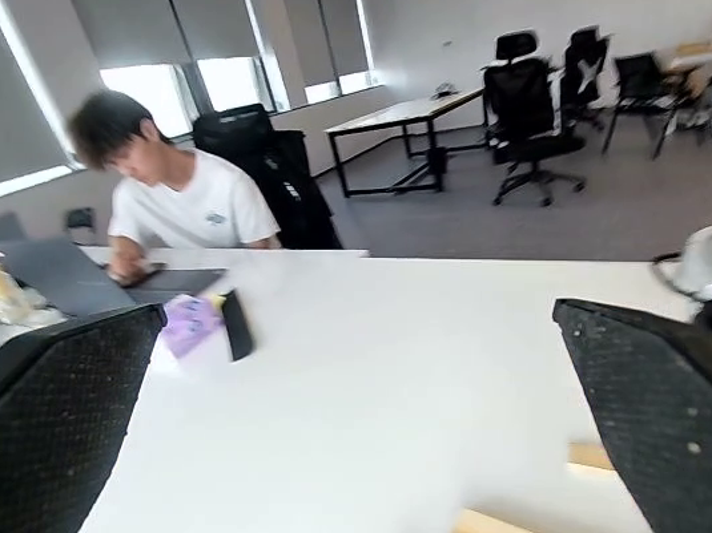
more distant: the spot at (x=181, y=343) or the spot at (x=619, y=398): the spot at (x=181, y=343)
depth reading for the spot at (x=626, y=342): 7 cm
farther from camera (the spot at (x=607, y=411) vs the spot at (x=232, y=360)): the spot at (x=232, y=360)
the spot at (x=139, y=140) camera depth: 107 cm
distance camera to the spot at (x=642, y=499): 7 cm
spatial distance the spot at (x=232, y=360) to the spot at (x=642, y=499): 65 cm
